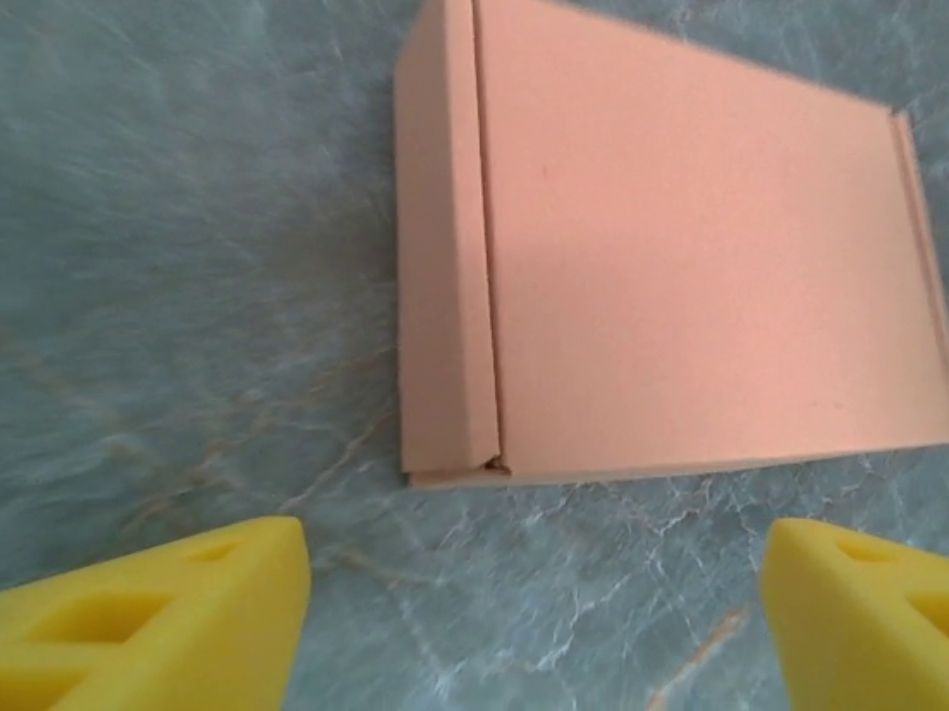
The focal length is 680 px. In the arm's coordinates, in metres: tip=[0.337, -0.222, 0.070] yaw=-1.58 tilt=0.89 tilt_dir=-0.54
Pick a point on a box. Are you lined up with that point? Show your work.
Box: at (673, 256)
Going straight down, the gripper lands at: (383, 533)
Offset right in the picture ~ 0.045 m
Offset up in the picture ~ 0.057 m
Picture right, in the arm's axes = (cos(yaw), sin(yaw)) = (cos(-1.58), sin(-1.58)) = (-0.009, -1.000)
Picture up, in the arm's axes = (-sin(yaw), cos(yaw)) = (1.000, -0.009)
Move = offset right * picture right + offset up * picture up = 0.045 * (-0.009, -1.000) + 0.057 * (1.000, -0.009) = (0.057, -0.046) m
Target = tip + move = (0.337, -0.222) + (0.057, -0.046) = (0.394, -0.268) m
Distance to move = sqrt(0.057**2 + (-0.046)**2) = 0.073 m
Lined up (within 0.02 m)? 0.073 >= 0.02, so no
